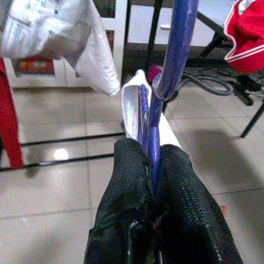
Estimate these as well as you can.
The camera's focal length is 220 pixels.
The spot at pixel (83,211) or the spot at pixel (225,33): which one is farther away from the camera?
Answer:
The spot at pixel (83,211)
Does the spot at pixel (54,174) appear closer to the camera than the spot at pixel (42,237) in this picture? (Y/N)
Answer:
N
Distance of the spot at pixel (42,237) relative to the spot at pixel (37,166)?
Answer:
0.318 meters
